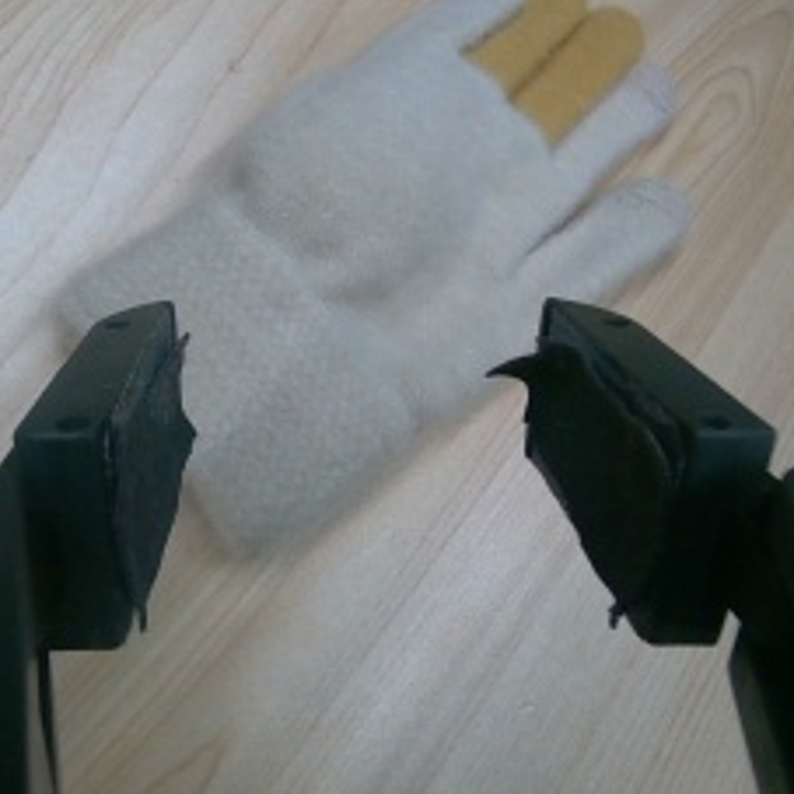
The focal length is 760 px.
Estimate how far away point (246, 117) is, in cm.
20.9
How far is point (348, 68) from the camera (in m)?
0.20
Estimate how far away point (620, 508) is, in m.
0.09
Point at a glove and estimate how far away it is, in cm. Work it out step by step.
Pixel: (372, 243)
Edge pixels: (283, 103), (491, 366)
Size in pixels = √((491 - 283)² + (366 - 103)²) = 335 px
Real size ≈ 8.6 cm
Depth = focal length × real size / size in pixels = 760 × 8.6 / 335 = 19.5 cm
